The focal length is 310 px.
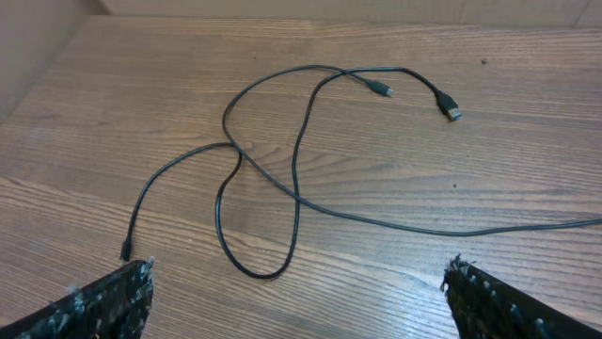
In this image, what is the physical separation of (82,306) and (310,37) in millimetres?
503

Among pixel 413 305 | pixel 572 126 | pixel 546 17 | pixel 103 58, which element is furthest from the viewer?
pixel 103 58

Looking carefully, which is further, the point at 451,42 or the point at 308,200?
the point at 451,42

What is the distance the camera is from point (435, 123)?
38.7cm

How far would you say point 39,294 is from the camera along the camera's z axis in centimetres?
36.3

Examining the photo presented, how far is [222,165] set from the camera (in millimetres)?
409

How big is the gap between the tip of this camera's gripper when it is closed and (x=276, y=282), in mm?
249

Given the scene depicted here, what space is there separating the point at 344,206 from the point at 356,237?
0.127 ft

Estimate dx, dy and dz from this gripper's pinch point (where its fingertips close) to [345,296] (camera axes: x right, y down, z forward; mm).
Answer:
(45, 94, 215)

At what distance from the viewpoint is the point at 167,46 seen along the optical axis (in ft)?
1.81

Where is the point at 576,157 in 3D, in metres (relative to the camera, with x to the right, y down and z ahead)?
(0.306, -0.014, 0.338)

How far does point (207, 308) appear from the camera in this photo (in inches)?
12.81

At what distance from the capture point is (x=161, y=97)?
1.612 ft

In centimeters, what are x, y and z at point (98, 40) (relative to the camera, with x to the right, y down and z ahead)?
(-40.3, -25.7, 59.7)

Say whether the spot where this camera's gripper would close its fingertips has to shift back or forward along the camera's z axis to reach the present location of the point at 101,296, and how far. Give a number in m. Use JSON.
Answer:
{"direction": "back", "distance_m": 0.021}

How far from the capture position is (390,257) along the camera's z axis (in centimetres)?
32.1

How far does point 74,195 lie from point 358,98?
1.379 ft

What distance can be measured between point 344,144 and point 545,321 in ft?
1.11

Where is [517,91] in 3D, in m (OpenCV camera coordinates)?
(0.278, -0.101, 0.390)

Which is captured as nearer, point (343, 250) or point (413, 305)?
point (413, 305)

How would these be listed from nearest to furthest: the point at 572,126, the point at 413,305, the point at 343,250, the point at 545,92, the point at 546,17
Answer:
the point at 413,305
the point at 343,250
the point at 572,126
the point at 545,92
the point at 546,17

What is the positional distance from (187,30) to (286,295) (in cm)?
50.0

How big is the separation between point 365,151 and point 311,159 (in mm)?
68

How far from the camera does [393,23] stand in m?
0.48

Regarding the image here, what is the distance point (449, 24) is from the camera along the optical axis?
462mm

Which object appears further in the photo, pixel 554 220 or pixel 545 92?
pixel 545 92

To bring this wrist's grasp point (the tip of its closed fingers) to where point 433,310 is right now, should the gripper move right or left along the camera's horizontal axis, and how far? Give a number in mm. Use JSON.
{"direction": "right", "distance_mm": 127}
